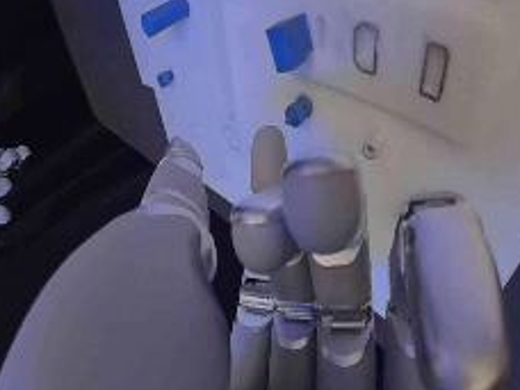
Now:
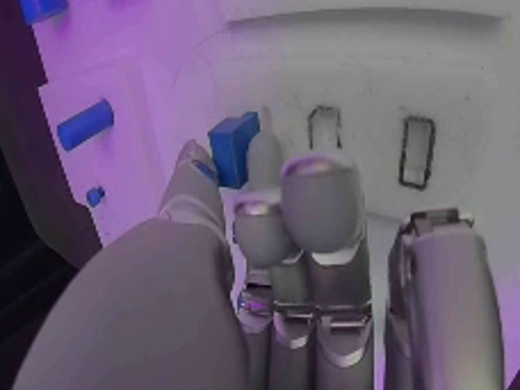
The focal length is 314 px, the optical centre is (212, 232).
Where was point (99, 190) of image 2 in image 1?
[169, 73]
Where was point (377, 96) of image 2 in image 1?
[408, 22]
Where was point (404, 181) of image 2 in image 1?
[423, 92]
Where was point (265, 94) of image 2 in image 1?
[322, 6]
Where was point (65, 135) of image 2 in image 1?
[148, 23]
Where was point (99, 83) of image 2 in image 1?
out of view
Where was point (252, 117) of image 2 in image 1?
[309, 23]
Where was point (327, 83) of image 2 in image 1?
[370, 5]
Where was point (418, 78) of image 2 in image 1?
[440, 14]
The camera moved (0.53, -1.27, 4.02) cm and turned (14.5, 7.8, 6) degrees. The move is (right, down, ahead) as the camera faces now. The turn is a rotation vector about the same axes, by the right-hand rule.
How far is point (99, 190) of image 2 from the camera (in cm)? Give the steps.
In image 1: (169, 73)
Lens distortion: too large to triangulate
Estimated depth ~ 24.3 cm
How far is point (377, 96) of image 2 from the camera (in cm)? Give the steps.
In image 1: (408, 22)
Lens distortion: too large to triangulate
Estimated depth ~ 9.8 cm
